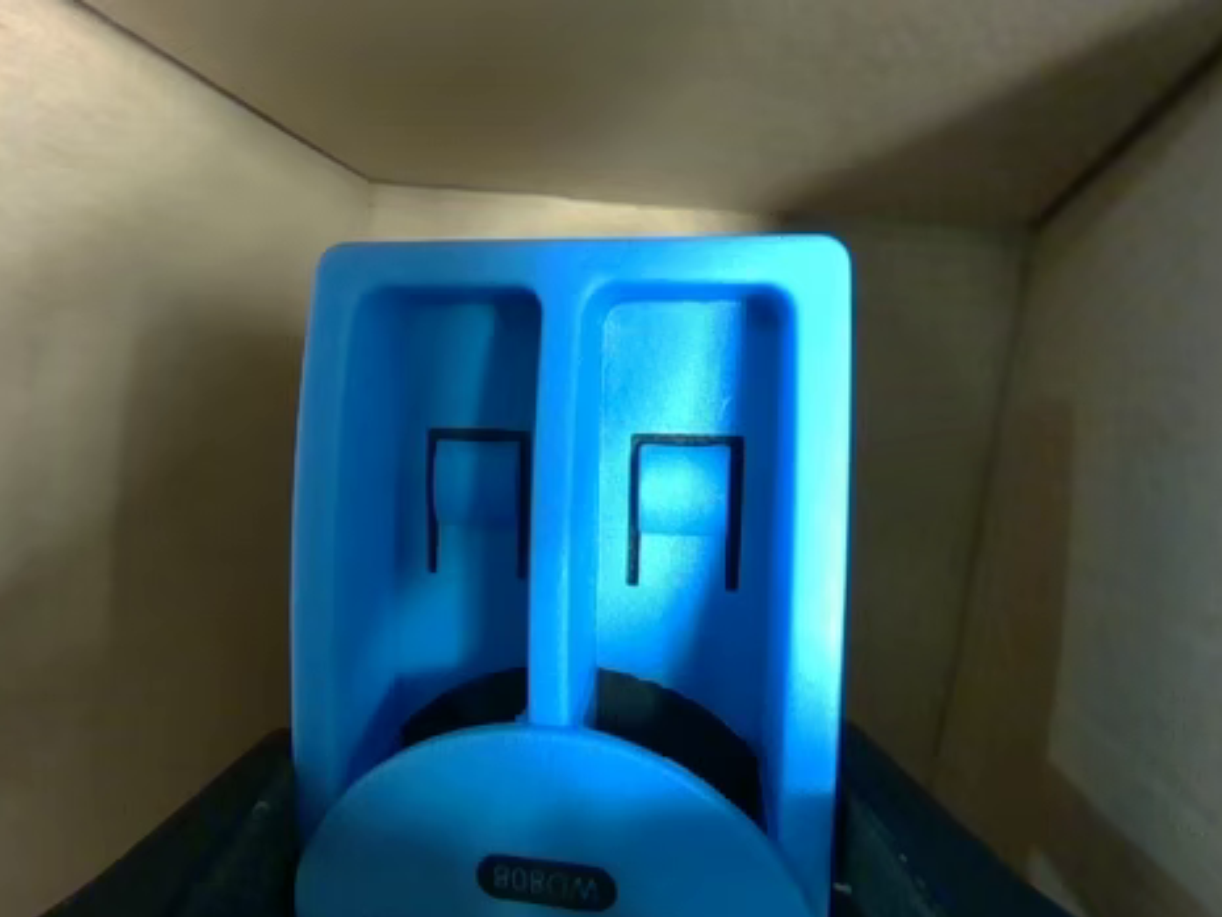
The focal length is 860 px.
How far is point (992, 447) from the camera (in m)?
0.151
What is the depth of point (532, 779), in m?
0.074
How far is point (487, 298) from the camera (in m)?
0.082
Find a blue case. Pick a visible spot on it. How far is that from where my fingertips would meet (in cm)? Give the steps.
Where the fingertips would meet: pixel (533, 776), depth ≈ 9.5 cm
Blue case: pixel (574, 434), depth ≈ 7.5 cm
Ahead = object depth − fingertip depth = 7.5 − 9.5 = -2.0 cm
Right of the fingertips ≈ 0.4 cm
Down from the fingertips ≈ -3.7 cm
Distance = √(ahead² + right² + down²) = √((-2.0)² + 0.4² + (-3.7)²) = 4.2 cm
